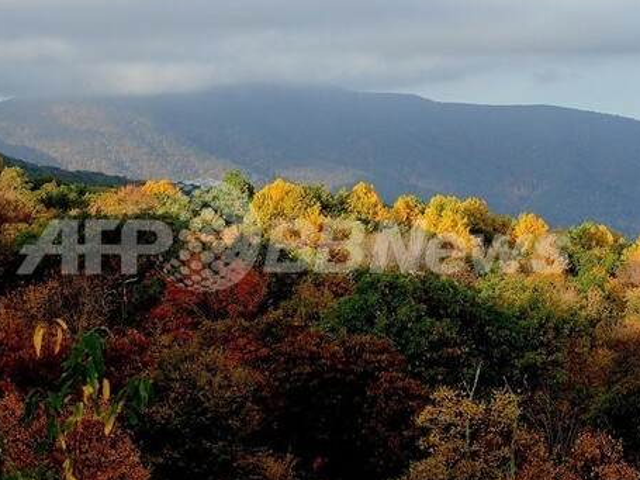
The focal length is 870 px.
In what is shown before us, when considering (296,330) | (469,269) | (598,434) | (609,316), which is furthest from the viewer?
(469,269)

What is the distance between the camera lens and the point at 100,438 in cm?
1803

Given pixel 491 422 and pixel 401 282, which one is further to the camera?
pixel 401 282

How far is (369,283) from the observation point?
121ft

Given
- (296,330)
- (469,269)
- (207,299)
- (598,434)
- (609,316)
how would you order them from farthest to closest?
(469,269) → (609,316) → (207,299) → (296,330) → (598,434)

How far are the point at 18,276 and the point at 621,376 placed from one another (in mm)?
26400

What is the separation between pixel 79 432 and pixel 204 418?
10.0 meters

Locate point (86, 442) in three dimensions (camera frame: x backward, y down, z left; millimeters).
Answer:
(-17366, 4075, 4700)

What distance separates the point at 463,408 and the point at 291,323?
355 inches

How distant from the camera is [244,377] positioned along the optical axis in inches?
987

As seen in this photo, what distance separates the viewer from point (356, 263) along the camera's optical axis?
58492 mm

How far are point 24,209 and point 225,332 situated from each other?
71.8 ft

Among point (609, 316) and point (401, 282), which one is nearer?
point (401, 282)

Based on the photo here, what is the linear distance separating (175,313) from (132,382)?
36.4m

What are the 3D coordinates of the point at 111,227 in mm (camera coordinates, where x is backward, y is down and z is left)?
(-43435, -633, 10485)

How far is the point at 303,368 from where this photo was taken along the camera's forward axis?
29912 millimetres

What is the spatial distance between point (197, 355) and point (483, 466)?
9.19 metres

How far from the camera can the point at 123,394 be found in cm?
423

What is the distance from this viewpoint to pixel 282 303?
139ft

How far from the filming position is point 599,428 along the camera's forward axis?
29600mm

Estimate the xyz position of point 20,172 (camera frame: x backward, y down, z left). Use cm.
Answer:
(-7356, -577, 2564)

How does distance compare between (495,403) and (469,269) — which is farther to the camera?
(469,269)

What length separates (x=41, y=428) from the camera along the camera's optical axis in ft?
56.7
